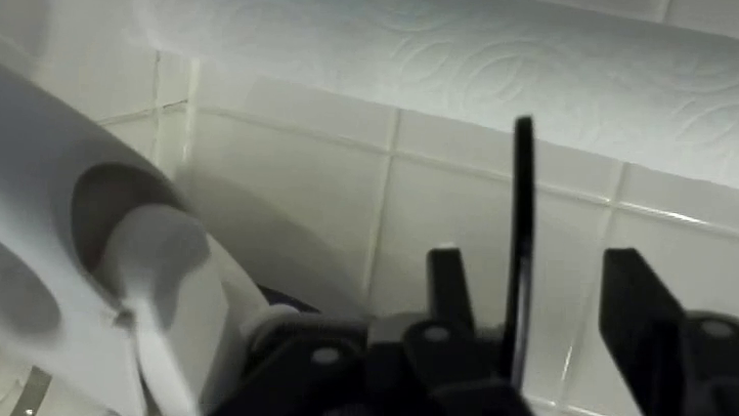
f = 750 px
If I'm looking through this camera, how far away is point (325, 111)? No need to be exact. Depth: 38 centimetres.
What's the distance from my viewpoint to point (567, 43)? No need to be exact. 27 centimetres or so.
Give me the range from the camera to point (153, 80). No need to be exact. Its depth is about 37 centimetres.
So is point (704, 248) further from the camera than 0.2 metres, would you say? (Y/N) Y
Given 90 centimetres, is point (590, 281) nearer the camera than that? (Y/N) Y
